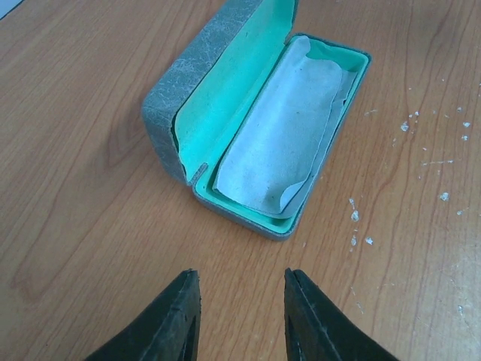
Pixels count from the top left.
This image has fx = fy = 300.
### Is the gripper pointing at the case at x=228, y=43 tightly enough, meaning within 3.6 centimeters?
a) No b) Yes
a

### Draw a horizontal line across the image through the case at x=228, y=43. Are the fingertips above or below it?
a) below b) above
a

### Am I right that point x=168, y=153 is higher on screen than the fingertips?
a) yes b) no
a

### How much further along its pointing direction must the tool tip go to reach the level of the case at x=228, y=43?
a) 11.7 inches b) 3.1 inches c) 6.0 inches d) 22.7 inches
b

